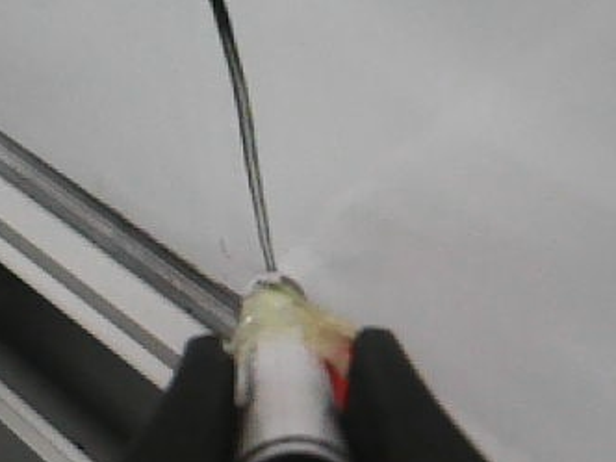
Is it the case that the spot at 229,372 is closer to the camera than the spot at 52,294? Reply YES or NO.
YES
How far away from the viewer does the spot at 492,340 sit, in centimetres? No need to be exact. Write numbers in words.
Eighteen centimetres
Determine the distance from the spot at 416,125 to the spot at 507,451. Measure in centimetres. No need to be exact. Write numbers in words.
Nine centimetres
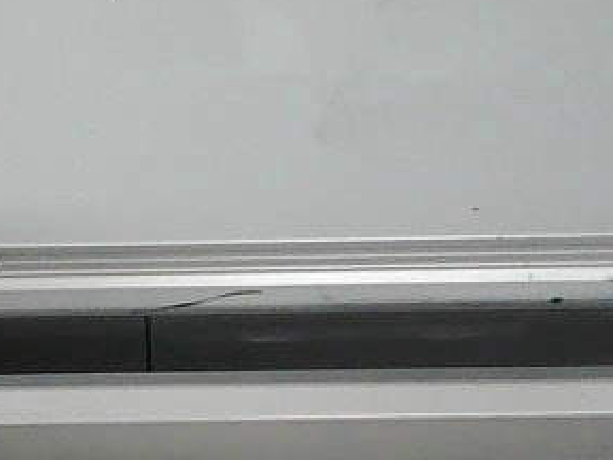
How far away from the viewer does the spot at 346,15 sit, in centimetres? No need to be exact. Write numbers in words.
Twenty-four centimetres
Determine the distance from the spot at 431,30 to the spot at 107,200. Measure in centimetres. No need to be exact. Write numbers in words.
Nine centimetres
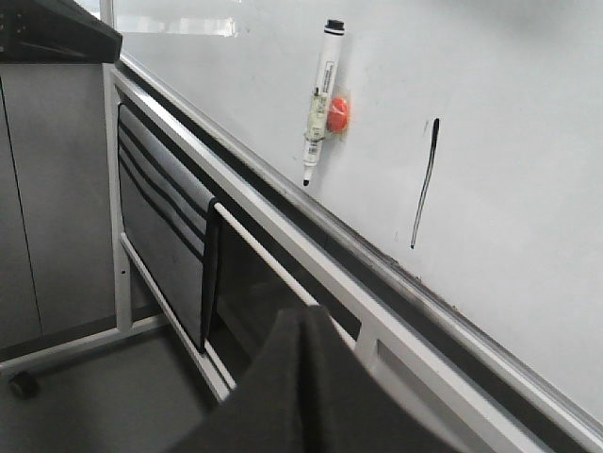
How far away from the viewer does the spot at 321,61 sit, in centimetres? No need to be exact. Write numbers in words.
Thirty-five centimetres
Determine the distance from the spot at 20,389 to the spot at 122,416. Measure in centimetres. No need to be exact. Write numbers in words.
Twenty-six centimetres
